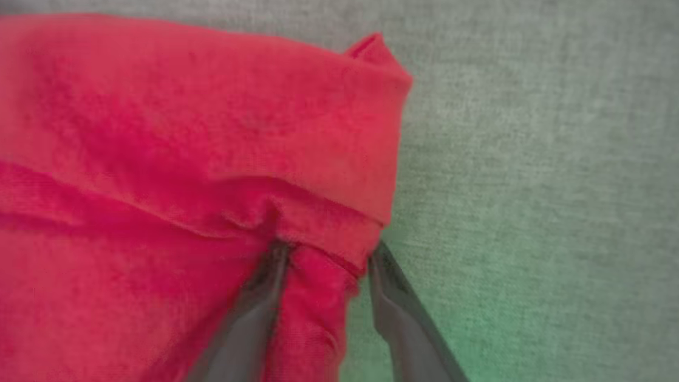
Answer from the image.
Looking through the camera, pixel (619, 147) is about 82 millimeters away.
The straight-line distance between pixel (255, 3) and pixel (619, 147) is 109 millimeters.
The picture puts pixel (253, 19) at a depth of 86 millimeters.
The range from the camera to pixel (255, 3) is 85 millimeters.
